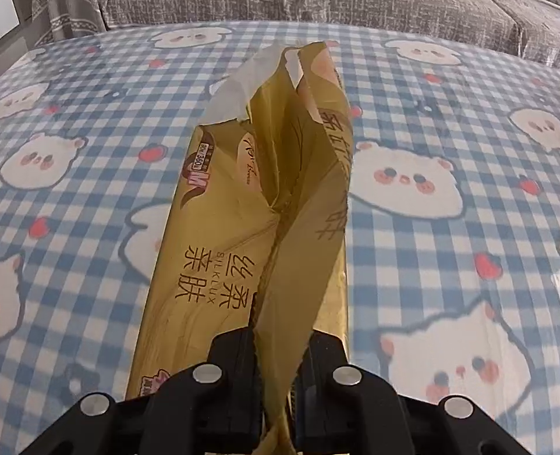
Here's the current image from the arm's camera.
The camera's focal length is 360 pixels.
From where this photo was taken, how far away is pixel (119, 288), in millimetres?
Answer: 215 millimetres, roughly.
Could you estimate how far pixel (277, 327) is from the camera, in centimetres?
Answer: About 8.3 centimetres from the camera.
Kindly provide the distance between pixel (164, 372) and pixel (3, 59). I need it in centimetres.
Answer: Best guess: 287.2 centimetres.
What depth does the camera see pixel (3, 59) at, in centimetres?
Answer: About 180.8 centimetres.
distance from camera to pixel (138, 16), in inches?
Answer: It's about 35.2 inches away.
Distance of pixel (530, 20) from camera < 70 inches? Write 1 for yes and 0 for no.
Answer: 1
